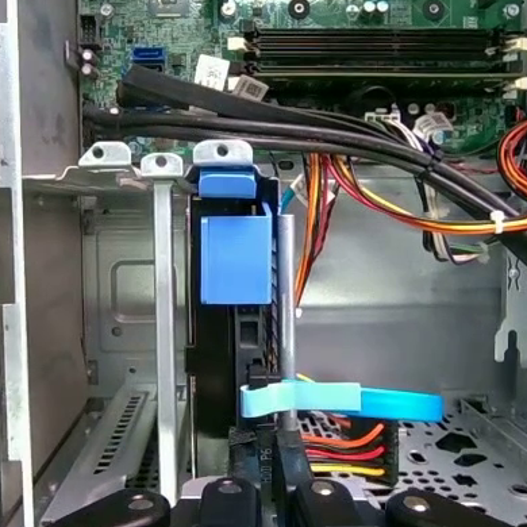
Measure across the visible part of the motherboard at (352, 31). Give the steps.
Physical size ≈ 23.4 cm
Edge pixels: (83, 31), (522, 31)
Size in the image = 522 - 83 = 439 px
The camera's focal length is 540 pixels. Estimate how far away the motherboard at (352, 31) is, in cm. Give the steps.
Depth = focal length × physical size / size in the image = 540 × 23.4 / 439 = 28.8 cm
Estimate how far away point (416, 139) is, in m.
0.257
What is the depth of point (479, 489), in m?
0.225
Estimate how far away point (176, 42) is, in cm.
29.1
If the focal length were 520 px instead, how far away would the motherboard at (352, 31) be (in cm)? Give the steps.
Depth = focal length × physical size / size in the image = 520 × 23.4 / 439 = 27.7 cm
